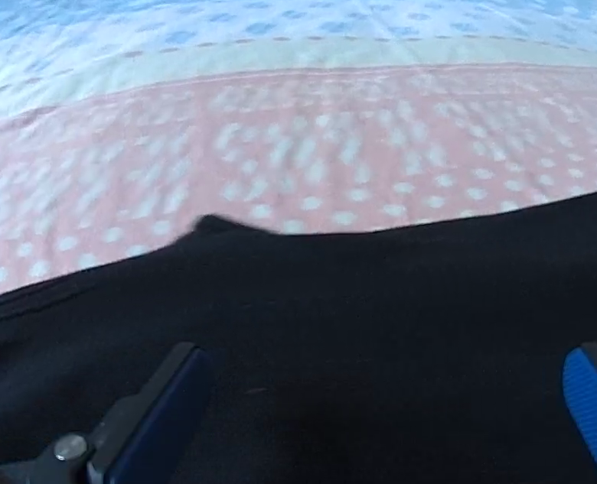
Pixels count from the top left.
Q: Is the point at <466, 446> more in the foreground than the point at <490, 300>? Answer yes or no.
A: Yes
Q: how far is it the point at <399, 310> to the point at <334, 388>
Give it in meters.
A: 0.041 metres
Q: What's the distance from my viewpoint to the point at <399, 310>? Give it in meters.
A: 0.170 metres
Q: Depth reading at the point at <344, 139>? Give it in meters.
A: 0.279 metres
